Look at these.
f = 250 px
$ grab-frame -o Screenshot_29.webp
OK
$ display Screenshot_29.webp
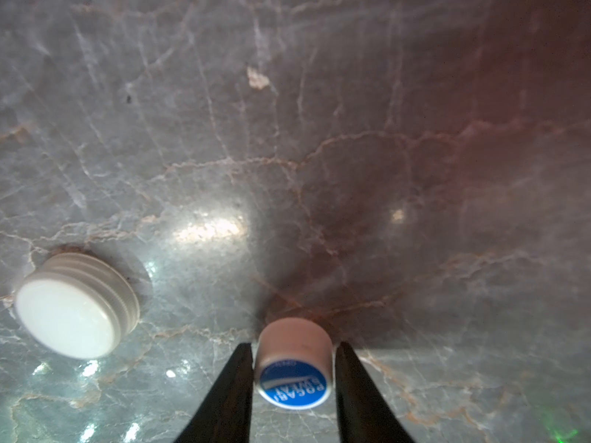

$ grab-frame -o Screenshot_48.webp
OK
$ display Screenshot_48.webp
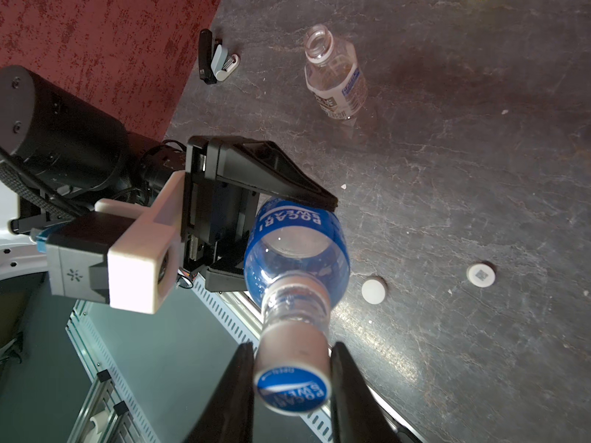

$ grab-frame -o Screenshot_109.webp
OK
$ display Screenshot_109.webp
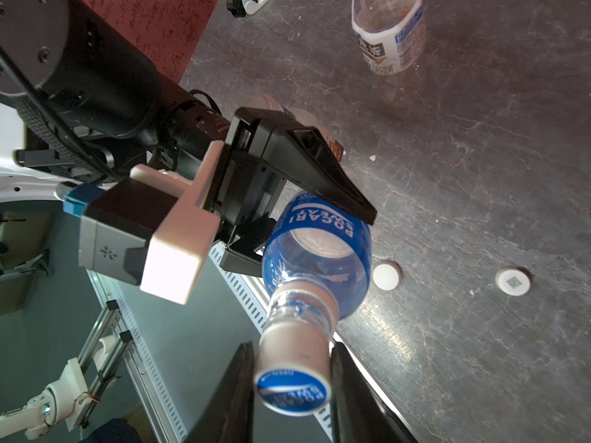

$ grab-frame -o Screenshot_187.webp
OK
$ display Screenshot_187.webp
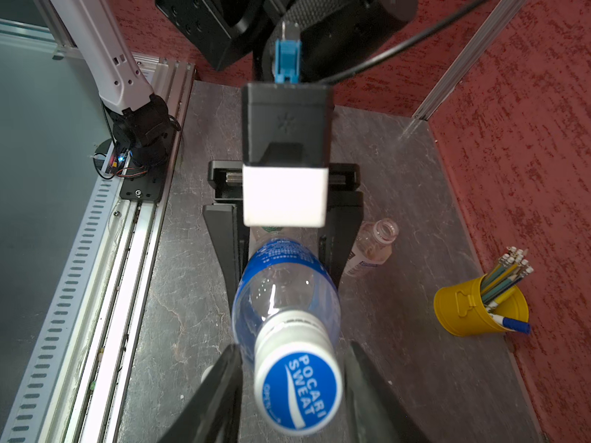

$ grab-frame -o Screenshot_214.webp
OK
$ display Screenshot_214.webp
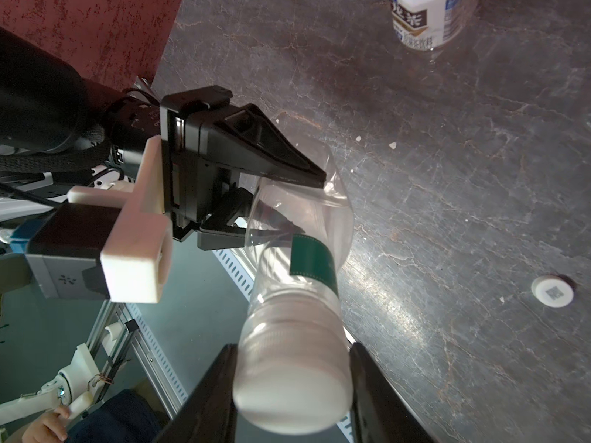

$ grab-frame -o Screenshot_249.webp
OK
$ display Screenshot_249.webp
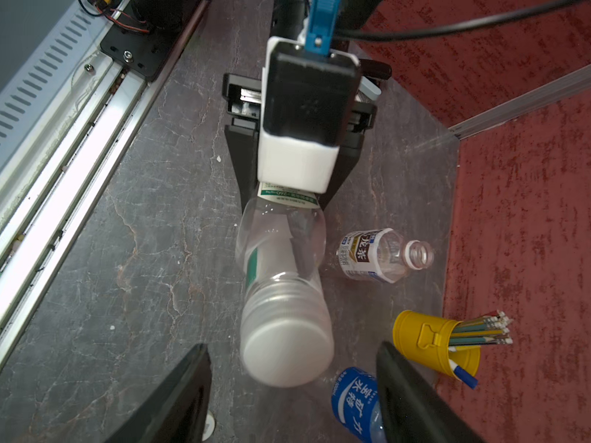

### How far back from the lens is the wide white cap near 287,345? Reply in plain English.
9.9 cm, roughly.

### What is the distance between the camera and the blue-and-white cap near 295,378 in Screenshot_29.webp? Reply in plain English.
Estimated at 8.4 cm.

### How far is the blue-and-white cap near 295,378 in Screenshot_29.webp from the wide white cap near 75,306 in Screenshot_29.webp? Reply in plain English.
About 8.4 cm, straight-line.

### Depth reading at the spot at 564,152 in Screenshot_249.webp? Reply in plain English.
About 54.5 cm.

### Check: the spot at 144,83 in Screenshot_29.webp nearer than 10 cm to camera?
Yes

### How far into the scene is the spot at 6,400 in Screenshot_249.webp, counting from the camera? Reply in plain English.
25.7 cm from the camera.

